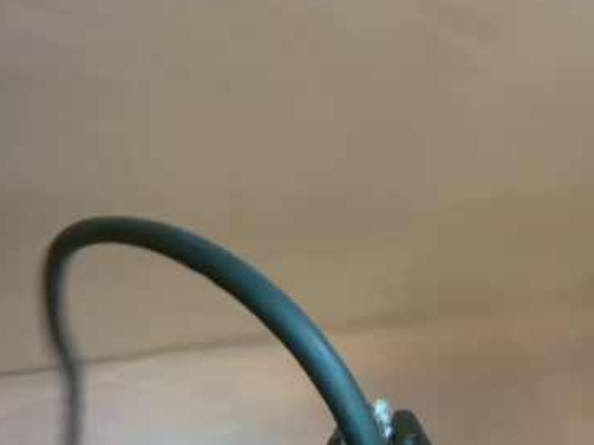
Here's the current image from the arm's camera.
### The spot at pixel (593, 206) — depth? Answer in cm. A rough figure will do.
64 cm

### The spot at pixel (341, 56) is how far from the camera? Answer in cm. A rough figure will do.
35 cm

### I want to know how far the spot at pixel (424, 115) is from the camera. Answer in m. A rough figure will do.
0.41 m

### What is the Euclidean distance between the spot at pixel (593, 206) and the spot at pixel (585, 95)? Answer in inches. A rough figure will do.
10 in

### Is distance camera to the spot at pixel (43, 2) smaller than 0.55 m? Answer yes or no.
yes

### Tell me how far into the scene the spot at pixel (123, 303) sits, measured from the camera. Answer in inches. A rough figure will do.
20 in

